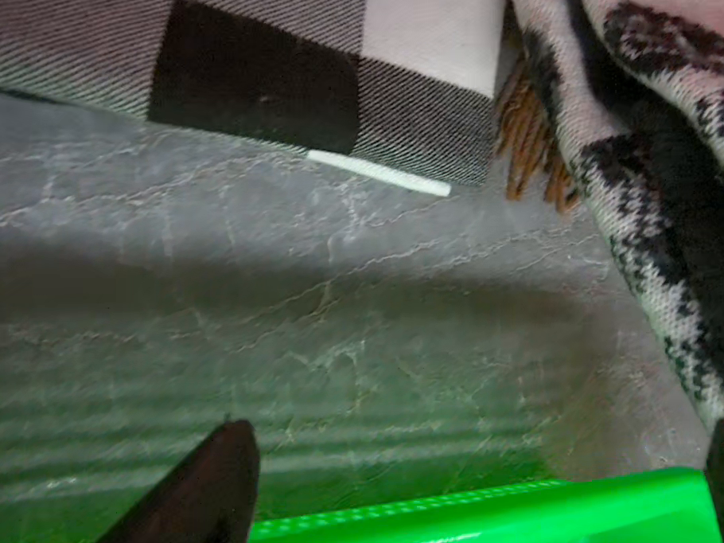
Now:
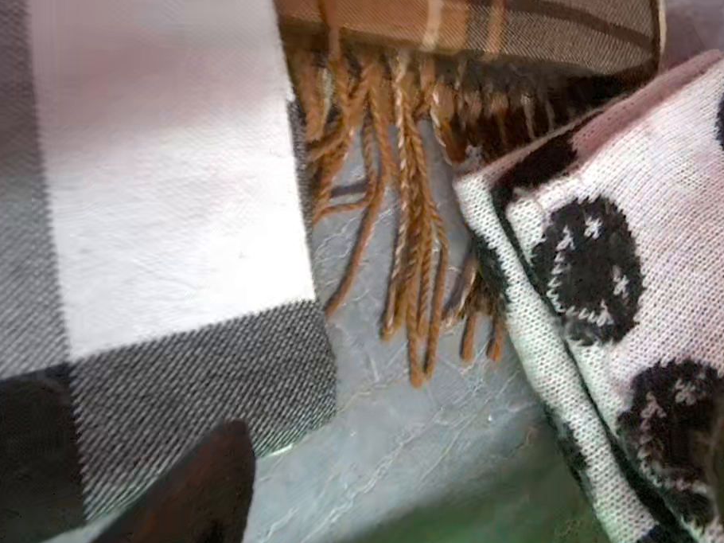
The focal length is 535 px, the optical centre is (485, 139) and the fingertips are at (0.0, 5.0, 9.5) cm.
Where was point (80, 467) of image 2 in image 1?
[359, 114]
